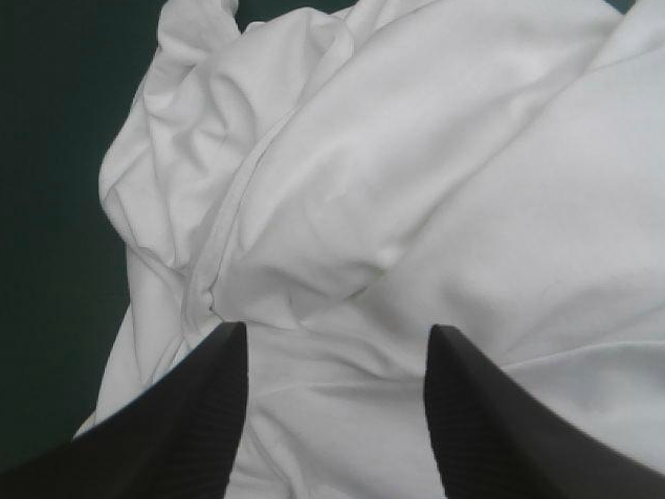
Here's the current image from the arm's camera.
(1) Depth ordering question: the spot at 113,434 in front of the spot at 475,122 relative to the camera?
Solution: Yes
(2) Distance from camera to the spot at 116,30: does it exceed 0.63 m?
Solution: No
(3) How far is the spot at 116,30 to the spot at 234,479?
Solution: Just about 0.247 m.
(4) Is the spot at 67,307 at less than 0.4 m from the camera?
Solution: Yes
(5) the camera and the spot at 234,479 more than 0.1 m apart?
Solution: Yes
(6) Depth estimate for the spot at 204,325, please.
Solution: Somewhere near 0.257 m.
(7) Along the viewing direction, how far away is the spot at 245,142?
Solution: Its depth is about 0.264 m.
